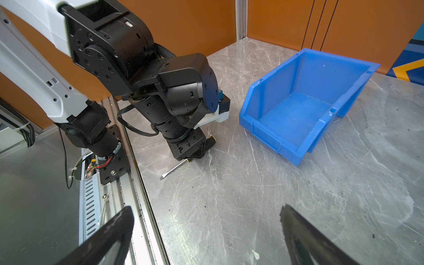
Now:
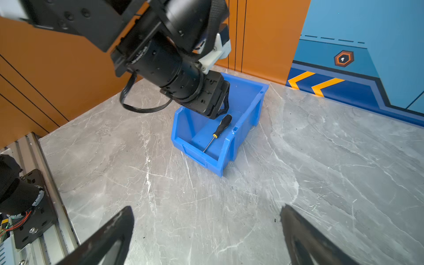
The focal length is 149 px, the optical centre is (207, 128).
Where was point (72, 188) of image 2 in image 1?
[141, 146]
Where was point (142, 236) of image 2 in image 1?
[204, 205]
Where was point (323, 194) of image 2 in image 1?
out of view
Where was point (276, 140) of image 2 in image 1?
[374, 139]
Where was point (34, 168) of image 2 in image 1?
[114, 123]
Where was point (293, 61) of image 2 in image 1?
[410, 41]
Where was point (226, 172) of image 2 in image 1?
[301, 163]
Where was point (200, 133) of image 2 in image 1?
[268, 115]
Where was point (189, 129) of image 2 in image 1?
[258, 108]
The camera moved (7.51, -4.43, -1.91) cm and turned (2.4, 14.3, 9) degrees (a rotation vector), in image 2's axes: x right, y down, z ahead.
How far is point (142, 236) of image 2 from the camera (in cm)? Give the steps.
In image 1: (204, 205)
Lens distortion: small, but non-square pixels can throw off triangulation
Estimated depth ~ 29.6 cm
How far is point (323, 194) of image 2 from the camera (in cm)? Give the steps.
In image 1: out of view, so can't triangulate
Estimated depth ~ 31.1 cm
